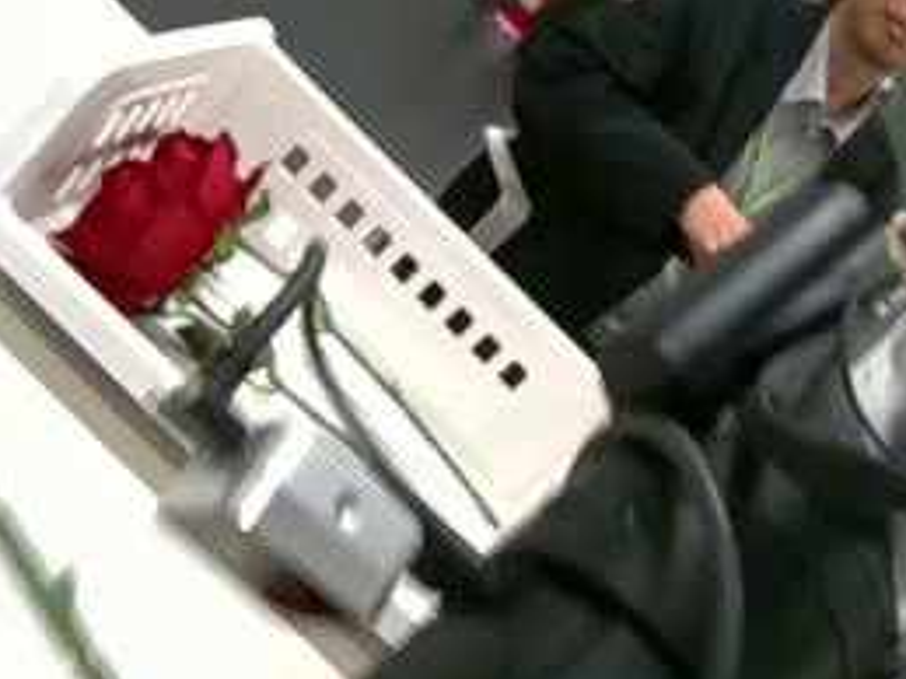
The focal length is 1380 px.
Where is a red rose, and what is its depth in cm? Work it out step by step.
Location: (152, 222)
Edges: (113, 162), (212, 261)
Size in the image = sqrt((212 - 113)^2 + (261 - 162)^2) = 140 px
Physical size: about 8.1 cm
Distance from the camera = focal length * physical size / size in the image = 1380 * 8.1 / 140 = 79.8 cm
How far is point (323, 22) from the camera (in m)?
4.18
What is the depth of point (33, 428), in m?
0.62
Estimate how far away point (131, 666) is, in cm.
55.7
